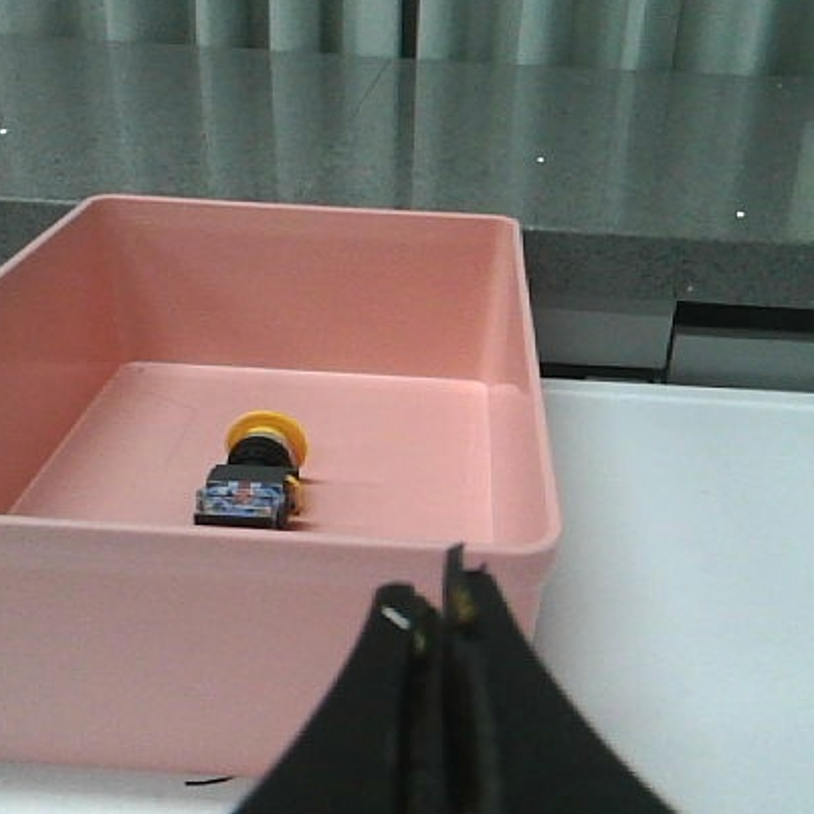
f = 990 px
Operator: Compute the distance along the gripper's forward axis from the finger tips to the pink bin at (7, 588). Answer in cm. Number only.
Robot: 15.0
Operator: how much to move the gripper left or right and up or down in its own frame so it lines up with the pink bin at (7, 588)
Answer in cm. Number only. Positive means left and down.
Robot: [12.3, 8.5]
